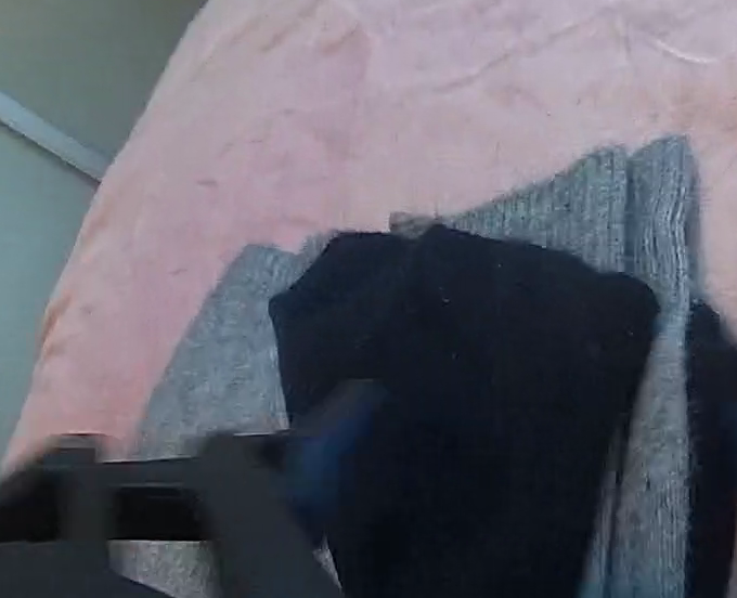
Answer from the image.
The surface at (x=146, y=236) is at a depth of 0.526 m.
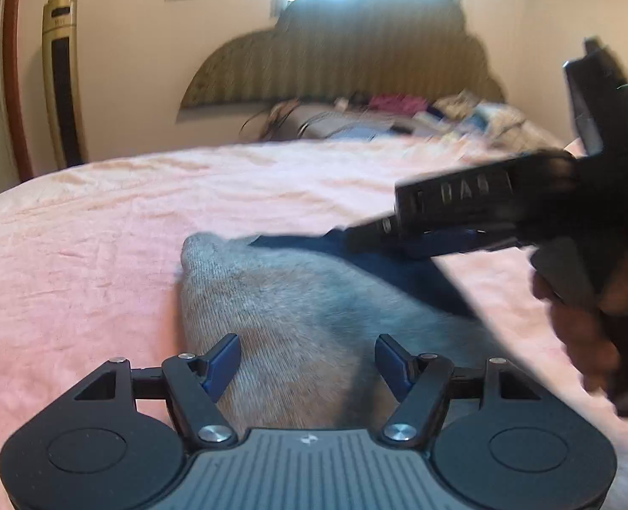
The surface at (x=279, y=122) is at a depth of 1.098 m.
